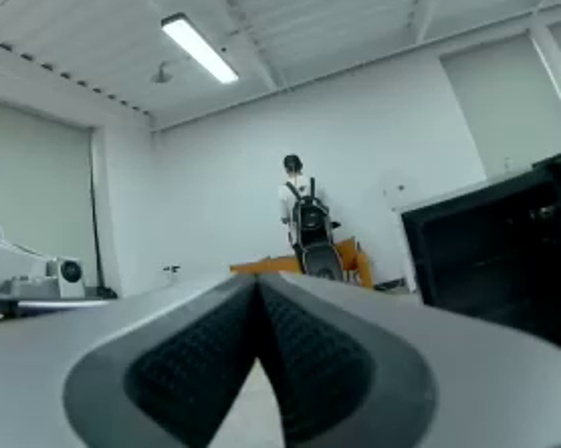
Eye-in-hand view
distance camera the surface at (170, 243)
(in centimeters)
399.2 centimeters.
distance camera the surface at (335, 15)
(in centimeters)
245.6 centimeters.
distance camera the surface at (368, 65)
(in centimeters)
336.8 centimeters.
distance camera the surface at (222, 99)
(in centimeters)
365.5 centimeters.
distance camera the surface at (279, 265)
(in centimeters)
344.2 centimeters.
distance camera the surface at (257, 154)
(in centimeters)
371.0 centimeters.
